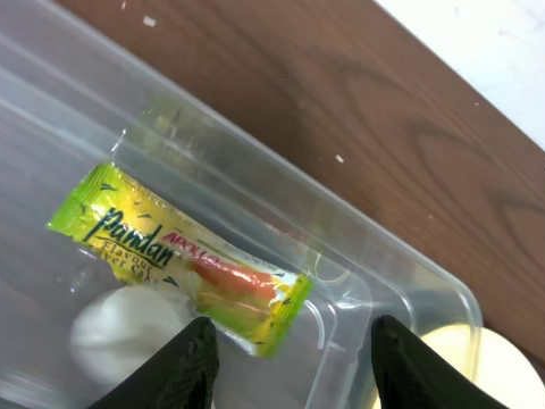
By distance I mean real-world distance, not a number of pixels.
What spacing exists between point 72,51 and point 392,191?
236 mm

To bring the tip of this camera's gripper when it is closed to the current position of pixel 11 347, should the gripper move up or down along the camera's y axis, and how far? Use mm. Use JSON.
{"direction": "down", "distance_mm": 32}

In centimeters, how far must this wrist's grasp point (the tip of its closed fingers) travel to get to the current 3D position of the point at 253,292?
11.1

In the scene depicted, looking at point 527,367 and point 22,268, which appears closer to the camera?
point 22,268

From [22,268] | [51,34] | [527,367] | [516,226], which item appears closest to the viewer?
[22,268]

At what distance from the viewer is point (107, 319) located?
0.574 ft

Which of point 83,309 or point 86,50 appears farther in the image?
point 86,50

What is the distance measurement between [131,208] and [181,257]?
0.115 feet

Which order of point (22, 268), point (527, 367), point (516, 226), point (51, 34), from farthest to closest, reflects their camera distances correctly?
point (516, 226) > point (527, 367) > point (51, 34) > point (22, 268)

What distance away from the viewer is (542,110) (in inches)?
13.82

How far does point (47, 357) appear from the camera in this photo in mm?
179

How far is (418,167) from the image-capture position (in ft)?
1.001

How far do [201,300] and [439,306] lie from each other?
0.185m

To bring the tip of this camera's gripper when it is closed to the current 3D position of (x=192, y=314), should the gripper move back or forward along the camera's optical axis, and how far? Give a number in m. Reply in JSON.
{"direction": "forward", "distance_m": 0.093}

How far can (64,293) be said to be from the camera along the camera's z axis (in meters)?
0.187

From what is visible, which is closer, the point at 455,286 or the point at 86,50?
the point at 86,50

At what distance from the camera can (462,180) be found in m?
0.323

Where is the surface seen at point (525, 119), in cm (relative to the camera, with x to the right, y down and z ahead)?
(26.3, -8.8, 36.8)

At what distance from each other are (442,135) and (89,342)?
0.310 metres

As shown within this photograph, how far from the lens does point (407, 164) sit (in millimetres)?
301

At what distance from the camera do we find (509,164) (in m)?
0.355

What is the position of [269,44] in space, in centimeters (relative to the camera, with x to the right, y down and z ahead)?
(-0.2, -12.0, 27.6)

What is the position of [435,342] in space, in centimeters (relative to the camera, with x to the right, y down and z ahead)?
(11.3, 9.5, 24.8)

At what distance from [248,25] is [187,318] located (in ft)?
0.687

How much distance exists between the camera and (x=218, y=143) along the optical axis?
0.788 feet

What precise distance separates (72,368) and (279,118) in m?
0.192

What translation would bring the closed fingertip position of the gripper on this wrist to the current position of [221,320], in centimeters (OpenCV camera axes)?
(-3.0, 2.7, 9.9)
